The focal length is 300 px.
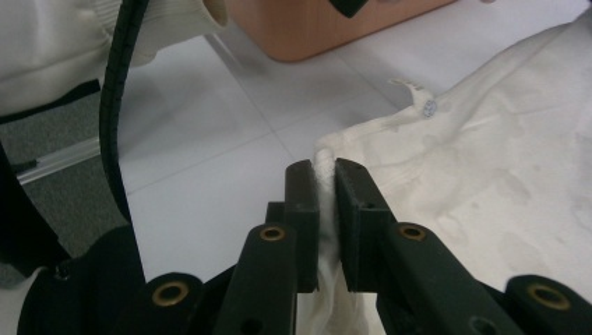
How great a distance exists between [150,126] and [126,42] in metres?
0.079

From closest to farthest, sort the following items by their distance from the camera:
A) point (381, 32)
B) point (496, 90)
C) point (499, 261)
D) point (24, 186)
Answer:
point (499, 261) → point (496, 90) → point (381, 32) → point (24, 186)

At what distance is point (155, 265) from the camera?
0.547ft

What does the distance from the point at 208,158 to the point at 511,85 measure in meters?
0.203

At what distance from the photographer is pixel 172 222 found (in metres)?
0.182

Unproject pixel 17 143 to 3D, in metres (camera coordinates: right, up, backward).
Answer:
(-1.046, 0.094, -1.134)

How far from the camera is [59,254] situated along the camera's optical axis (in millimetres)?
324

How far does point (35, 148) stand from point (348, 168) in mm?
1412

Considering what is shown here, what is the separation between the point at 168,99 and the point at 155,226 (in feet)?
0.379

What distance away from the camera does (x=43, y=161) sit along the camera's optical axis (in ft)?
3.514

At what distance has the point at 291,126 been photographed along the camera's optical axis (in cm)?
22.3

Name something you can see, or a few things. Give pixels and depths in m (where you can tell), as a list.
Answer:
- black cable (116, 105)
- cloth (504, 159): 0.186 m
- white sleeve (71, 42): 0.200 m

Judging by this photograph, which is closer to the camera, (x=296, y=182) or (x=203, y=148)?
(x=296, y=182)

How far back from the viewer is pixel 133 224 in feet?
0.602

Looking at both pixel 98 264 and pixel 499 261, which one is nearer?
pixel 499 261

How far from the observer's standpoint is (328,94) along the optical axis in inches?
9.53

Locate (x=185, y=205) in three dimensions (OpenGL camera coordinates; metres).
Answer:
(-0.068, -0.024, -0.188)

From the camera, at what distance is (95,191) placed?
0.996 meters
